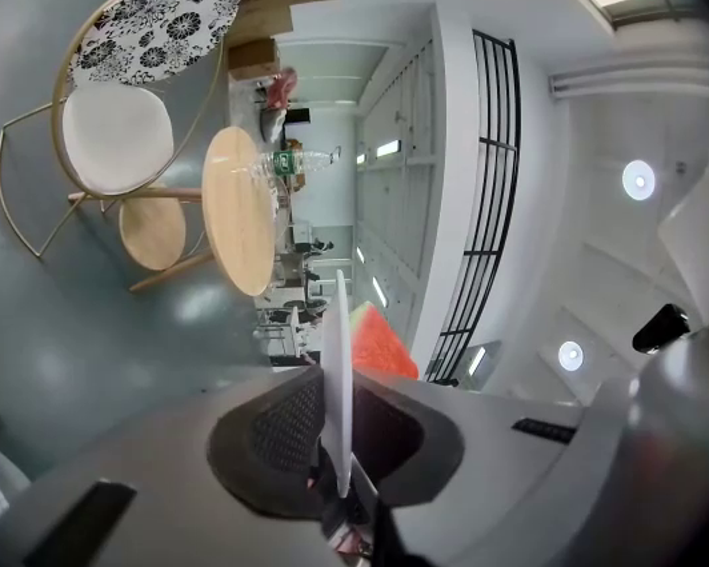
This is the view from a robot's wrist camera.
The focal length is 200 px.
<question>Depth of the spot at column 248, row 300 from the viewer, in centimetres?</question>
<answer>about 222.8 centimetres</answer>
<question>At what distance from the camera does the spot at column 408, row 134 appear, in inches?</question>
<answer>about 110.5 inches</answer>
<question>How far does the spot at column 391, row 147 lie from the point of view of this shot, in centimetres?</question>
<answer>about 296.7 centimetres</answer>
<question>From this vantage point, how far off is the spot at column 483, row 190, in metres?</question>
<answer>about 2.256 metres</answer>
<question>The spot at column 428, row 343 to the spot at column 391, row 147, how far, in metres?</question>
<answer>about 3.300 metres</answer>
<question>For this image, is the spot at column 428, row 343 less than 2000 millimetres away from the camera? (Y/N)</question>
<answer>N</answer>
